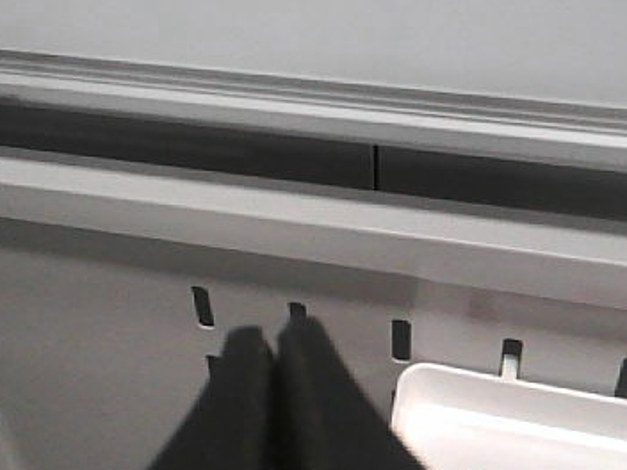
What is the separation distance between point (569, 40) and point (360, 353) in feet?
0.589

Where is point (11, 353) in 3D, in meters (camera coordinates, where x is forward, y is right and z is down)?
(0.448, -0.154, 0.060)

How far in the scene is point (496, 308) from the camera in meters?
0.353

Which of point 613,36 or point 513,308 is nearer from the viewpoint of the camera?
point 613,36

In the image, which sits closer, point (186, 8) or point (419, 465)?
point (419, 465)

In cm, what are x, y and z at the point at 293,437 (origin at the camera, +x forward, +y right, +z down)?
(9.0, -0.2, 2.0)

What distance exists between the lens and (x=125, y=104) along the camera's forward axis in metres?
0.294

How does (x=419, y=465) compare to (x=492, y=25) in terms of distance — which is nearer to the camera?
(x=419, y=465)

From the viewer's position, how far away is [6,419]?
1.629ft

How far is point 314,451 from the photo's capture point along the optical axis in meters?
0.084

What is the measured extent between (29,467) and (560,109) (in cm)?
40.4

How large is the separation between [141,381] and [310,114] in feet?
0.732

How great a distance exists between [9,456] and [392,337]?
0.883 ft

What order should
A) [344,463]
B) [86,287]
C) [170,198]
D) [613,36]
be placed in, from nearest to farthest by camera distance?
[344,463] → [613,36] → [170,198] → [86,287]

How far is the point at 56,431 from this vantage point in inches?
19.76

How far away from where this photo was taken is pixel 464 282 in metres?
0.308

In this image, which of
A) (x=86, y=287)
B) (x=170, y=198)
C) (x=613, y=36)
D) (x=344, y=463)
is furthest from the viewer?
(x=86, y=287)

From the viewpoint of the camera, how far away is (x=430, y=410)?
0.364 m

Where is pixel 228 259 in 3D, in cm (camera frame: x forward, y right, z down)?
(36.0, -3.5, 1.0)

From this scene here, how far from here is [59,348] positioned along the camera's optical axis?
0.441 metres

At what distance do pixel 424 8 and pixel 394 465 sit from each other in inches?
7.75

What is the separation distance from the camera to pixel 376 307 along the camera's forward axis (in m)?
0.364

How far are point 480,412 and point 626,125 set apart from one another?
0.141 meters
